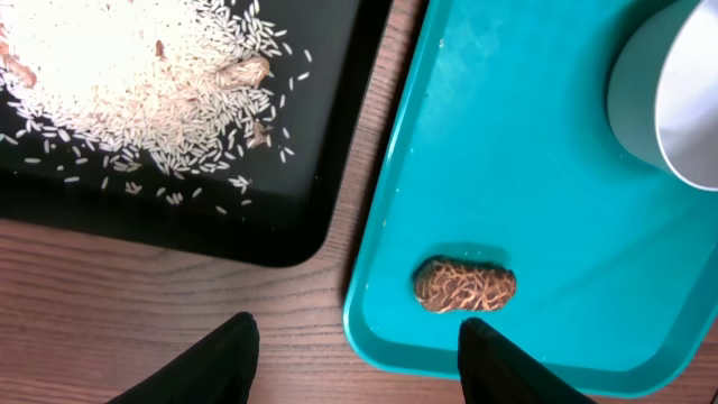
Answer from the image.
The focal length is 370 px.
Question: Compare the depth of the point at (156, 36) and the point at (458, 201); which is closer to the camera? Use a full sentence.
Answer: Comparing how far the point at (156, 36) and the point at (458, 201) are from the camera, the nearer is the point at (156, 36).

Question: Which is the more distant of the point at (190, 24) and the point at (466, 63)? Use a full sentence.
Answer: Comparing how far the point at (190, 24) and the point at (466, 63) are from the camera, the farther is the point at (466, 63).

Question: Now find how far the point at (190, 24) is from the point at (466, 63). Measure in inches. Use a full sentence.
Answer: The point at (466, 63) and the point at (190, 24) sit about 6.1 in from each other.

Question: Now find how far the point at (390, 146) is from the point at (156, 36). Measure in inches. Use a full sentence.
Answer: A straight line from the point at (156, 36) to the point at (390, 146) would be 5.3 in long.

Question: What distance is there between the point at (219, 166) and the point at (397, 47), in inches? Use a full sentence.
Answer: Measured point to point, the point at (219, 166) and the point at (397, 47) are 4.9 in apart.

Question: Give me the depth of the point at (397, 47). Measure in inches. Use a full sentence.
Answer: The camera is separated from the point at (397, 47) by 8.3 in.

